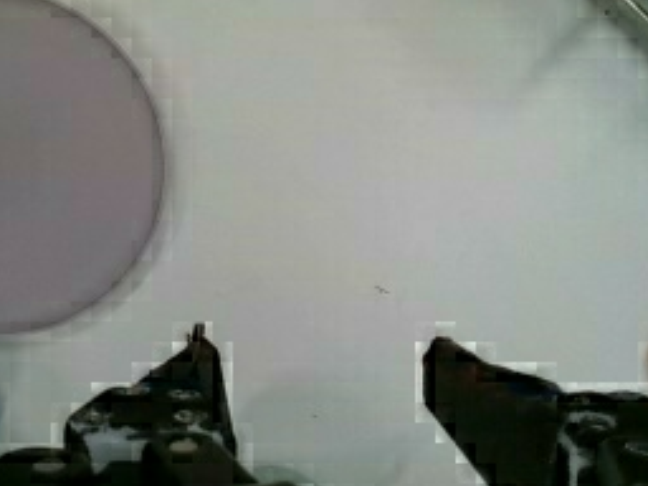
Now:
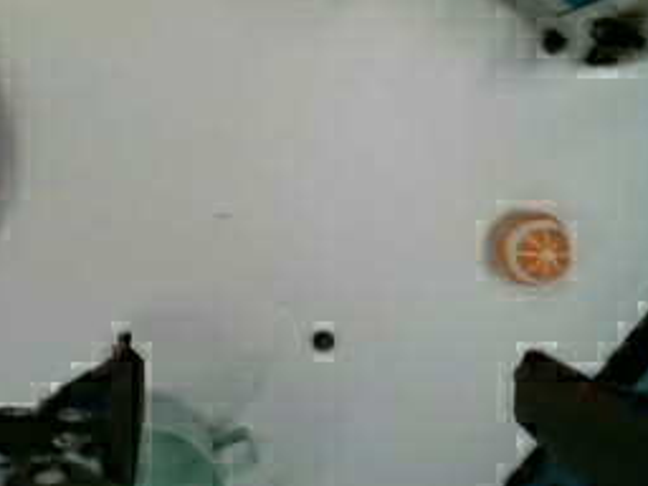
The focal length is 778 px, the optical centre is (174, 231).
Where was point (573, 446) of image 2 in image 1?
on the gripper
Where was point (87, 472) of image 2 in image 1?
on the gripper
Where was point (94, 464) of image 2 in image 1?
on the gripper
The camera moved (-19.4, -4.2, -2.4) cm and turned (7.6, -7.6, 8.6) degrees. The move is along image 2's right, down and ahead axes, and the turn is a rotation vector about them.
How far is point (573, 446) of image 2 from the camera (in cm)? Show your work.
Same point in image 1: it moves with the camera, so can't triangulate
Depth ≈ 14.3 cm
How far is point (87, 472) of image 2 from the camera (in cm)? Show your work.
Same point in image 1: it moves with the camera, so can't triangulate
Depth ≈ 10.3 cm
